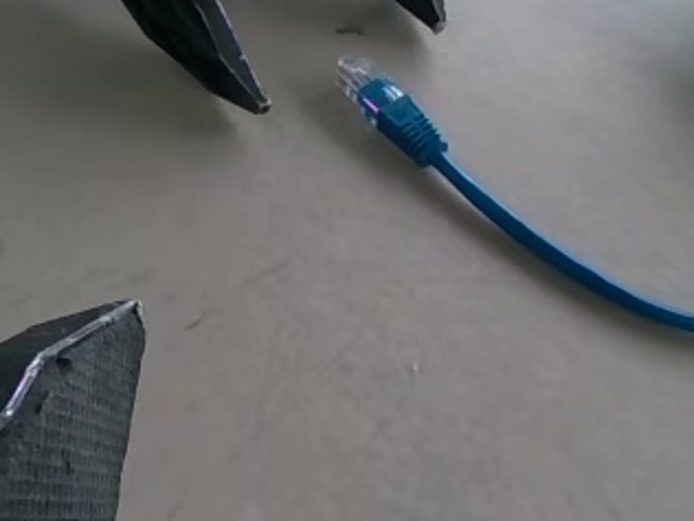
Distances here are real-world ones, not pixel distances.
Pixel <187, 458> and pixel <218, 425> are 1.0 centimeters apart.
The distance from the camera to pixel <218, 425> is 19.1 centimeters.
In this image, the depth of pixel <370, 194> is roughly 23.3 centimeters.
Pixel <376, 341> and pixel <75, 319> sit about 12.2 centimeters from each other.
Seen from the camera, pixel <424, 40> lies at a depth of 27.3 centimeters.
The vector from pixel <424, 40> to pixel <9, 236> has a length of 13.8 centimeters.
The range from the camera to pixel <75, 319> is 9.1 centimeters.
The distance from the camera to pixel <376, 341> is 20.7 centimeters.
